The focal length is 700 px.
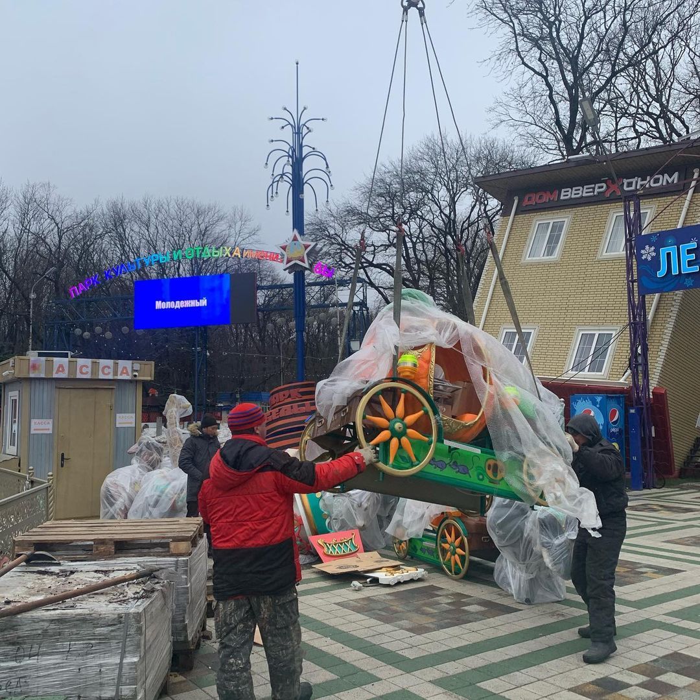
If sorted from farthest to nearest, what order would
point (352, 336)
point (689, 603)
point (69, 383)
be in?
point (352, 336)
point (69, 383)
point (689, 603)

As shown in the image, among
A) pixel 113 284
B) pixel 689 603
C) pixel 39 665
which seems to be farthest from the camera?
pixel 113 284

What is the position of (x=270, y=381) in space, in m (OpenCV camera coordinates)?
(-4.68, 1.83, 41.06)

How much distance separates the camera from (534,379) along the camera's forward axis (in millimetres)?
6219

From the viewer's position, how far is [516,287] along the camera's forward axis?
68.5ft

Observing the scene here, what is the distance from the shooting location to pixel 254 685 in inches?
189

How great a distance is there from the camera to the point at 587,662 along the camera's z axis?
5.15m

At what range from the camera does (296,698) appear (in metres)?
4.05

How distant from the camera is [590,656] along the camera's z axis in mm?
5133

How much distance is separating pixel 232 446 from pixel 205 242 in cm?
4387

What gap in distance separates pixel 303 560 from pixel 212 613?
2317 millimetres

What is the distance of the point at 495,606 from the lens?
668 centimetres

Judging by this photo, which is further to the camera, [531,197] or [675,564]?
[531,197]

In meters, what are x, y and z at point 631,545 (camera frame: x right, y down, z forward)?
(3.91, 2.72, 9.66)

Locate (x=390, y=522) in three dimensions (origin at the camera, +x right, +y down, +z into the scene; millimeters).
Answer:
(529, 2252, 9094)

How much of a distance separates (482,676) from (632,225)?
1418 cm

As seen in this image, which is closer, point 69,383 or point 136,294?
point 69,383

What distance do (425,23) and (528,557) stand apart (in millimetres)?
5525

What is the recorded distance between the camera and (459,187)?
32531mm

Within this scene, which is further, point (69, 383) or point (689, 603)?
point (69, 383)

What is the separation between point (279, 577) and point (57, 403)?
9.35 metres

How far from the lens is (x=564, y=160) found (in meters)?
19.8

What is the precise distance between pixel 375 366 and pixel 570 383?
45.5 feet
